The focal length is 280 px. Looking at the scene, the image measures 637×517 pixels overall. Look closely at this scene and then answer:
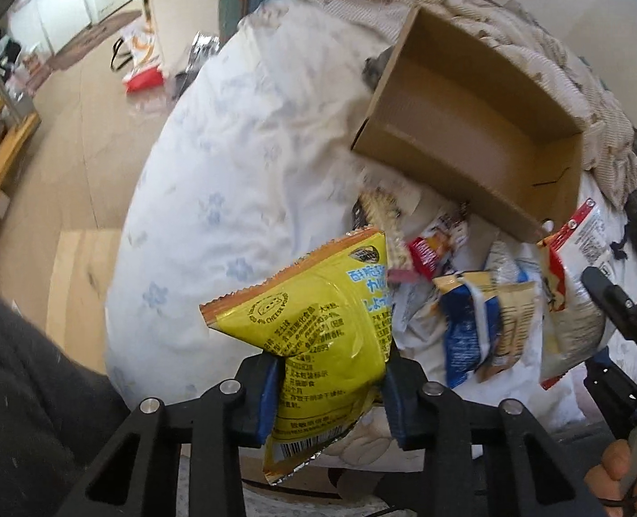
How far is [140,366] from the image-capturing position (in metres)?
0.189

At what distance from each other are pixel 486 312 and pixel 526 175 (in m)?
0.264

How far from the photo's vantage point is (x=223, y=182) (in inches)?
10.14

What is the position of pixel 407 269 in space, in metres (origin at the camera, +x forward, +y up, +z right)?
(0.234, -0.010, 0.079)

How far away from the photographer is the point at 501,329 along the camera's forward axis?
0.223m

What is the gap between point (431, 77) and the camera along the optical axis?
0.997 ft

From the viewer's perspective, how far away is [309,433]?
0.091m

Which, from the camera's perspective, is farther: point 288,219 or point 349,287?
point 288,219

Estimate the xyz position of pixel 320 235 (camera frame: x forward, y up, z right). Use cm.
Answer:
(26.0, 2.2, 0.2)

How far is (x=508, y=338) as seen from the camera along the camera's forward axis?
0.225 m

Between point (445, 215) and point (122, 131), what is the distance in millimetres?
1088

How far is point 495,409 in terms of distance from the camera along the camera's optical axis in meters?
0.063

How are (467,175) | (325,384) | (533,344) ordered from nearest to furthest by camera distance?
(325,384), (467,175), (533,344)

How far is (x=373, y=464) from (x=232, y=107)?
0.423 metres

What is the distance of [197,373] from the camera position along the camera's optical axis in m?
0.197

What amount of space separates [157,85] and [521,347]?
1327 millimetres

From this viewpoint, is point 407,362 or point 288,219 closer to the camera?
point 407,362
